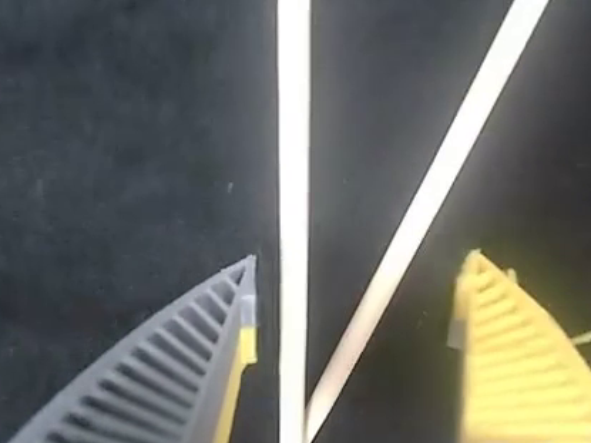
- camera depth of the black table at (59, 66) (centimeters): 12.4
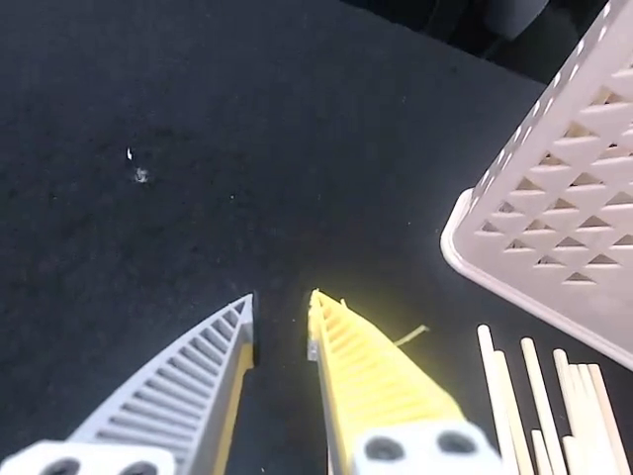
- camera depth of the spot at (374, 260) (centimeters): 23.0
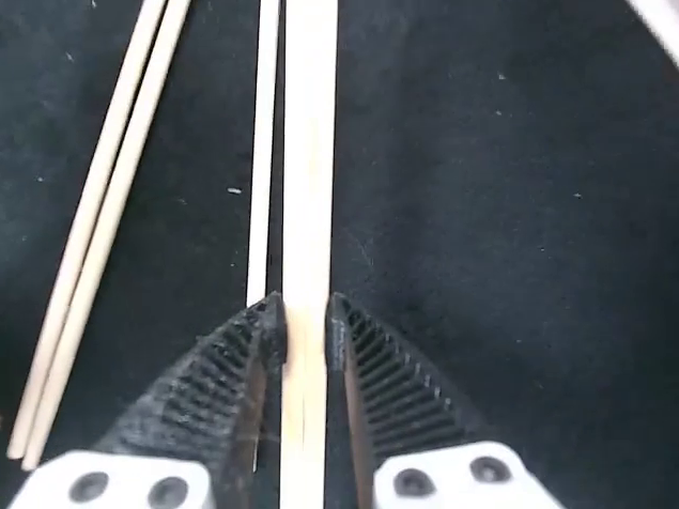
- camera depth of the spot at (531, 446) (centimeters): 17.0
